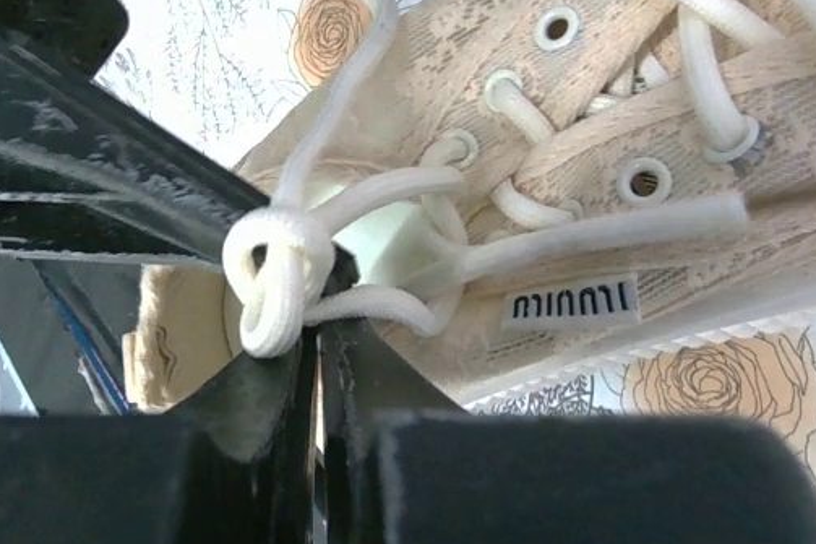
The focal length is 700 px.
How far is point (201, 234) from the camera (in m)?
0.112
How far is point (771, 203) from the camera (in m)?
0.109
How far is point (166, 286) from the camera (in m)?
0.156
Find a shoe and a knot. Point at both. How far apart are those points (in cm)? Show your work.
Shoe: pixel (612, 182), depth ≈ 12.0 cm
Knot: pixel (276, 288), depth ≈ 10.1 cm
Offset in the image plane ≈ 5.8 cm
Depth offset = 12.0 − 10.1 = 1.9 cm
Total distance = √(offset in the image plane² + depth offset²) = √(5.8² + 1.9²) = 6.1 cm
